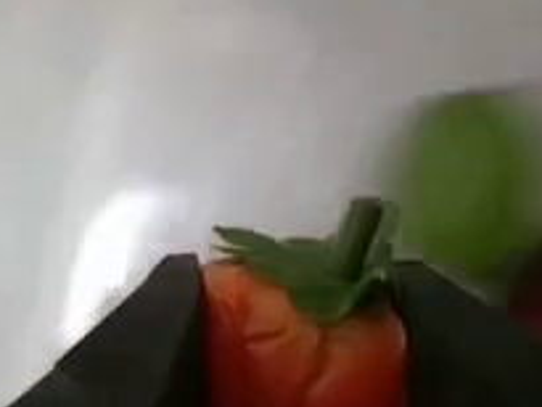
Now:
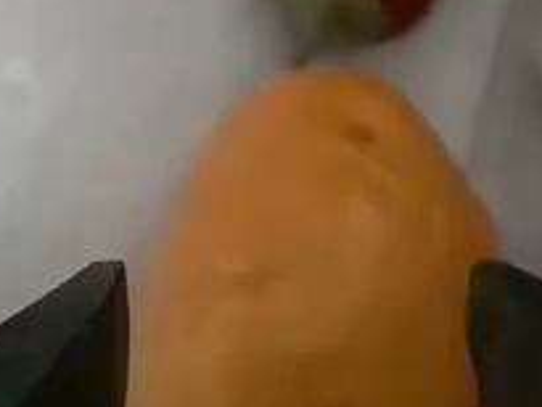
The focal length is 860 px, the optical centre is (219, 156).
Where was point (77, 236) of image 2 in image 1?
out of view
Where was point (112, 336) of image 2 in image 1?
on the gripper
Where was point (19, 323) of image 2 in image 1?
on the gripper
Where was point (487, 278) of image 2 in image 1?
on the gripper
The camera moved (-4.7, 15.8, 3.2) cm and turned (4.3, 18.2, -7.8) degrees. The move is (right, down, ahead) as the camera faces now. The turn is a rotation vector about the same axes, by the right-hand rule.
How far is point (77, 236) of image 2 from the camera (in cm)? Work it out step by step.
In image 1: out of view, so can't triangulate
Estimated depth: about 17.9 cm
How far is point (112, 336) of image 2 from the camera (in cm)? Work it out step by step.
In image 1: it moves with the camera, so can't triangulate
Estimated depth: about 9.3 cm
